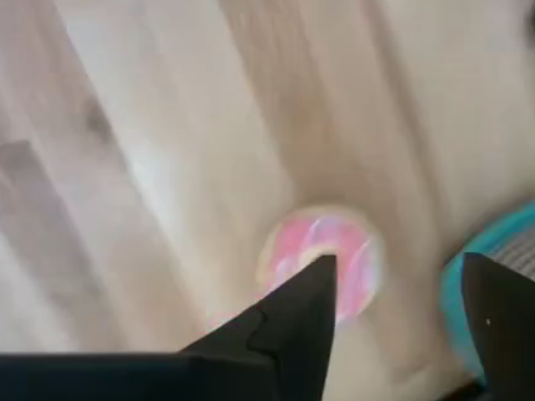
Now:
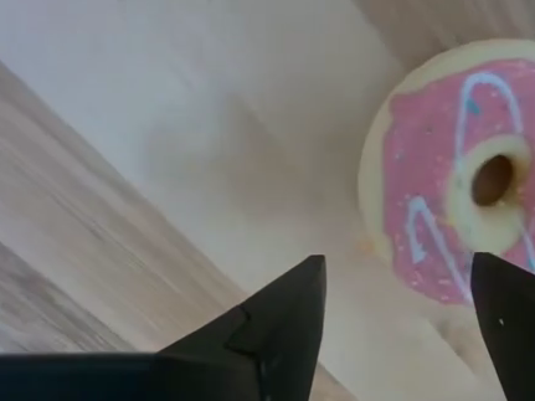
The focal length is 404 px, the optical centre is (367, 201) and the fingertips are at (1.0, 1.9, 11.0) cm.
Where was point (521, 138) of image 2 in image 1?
[334, 246]
